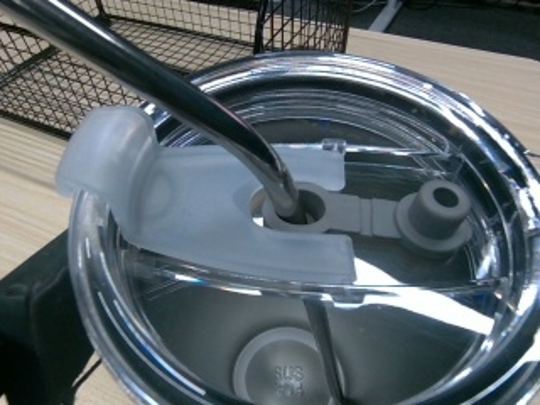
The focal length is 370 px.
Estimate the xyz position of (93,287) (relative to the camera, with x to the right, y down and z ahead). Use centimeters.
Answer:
(-3.1, 1.5, 6.4)

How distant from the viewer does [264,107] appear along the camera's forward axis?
0.099 m

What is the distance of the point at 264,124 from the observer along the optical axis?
99mm

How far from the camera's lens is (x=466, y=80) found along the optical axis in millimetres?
362

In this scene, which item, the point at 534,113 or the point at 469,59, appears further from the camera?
the point at 469,59

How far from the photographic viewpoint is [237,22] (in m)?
0.436

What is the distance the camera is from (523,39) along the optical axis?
1592 millimetres

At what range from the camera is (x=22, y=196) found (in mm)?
280

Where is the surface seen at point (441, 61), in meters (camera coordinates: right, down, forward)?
(0.180, -0.148, 0.384)

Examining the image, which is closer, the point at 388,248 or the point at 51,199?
the point at 388,248

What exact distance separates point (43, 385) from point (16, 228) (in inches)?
9.82

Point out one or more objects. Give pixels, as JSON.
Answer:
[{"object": "metal straw", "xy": [161, 80]}, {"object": "clear lid", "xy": [490, 169]}, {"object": "tumbler", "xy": [280, 361]}]

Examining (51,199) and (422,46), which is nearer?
(51,199)

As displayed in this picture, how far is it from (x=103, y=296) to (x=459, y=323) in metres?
0.063

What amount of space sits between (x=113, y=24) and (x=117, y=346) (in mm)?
495

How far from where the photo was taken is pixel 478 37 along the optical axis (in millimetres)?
1611

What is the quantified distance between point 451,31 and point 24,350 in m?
1.986

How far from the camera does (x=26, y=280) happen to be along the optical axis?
0.060m
